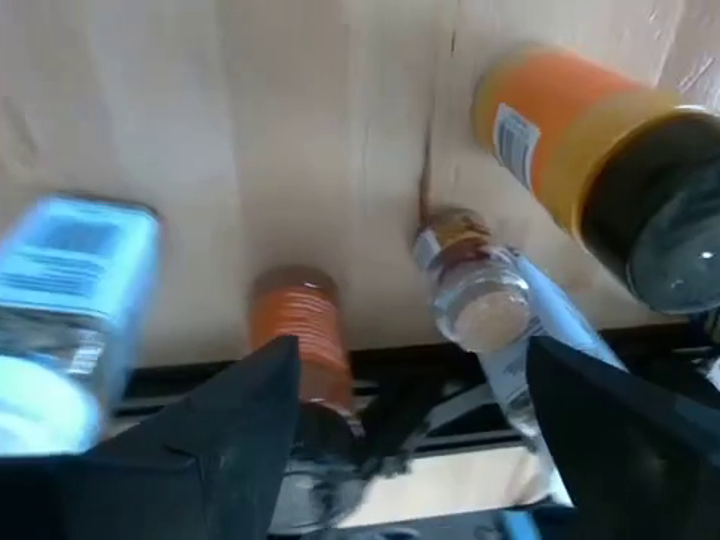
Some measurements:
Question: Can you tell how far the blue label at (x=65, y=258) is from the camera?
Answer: Estimated at 159 mm.

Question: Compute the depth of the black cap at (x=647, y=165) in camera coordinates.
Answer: Estimated at 113 mm.

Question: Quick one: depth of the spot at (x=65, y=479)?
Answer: I'd estimate 37 mm.

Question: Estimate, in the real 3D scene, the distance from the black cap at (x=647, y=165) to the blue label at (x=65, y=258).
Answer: 172 mm or so.

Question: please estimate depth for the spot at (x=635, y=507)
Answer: About 69 mm.

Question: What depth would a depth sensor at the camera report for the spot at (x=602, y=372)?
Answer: That's 83 mm.

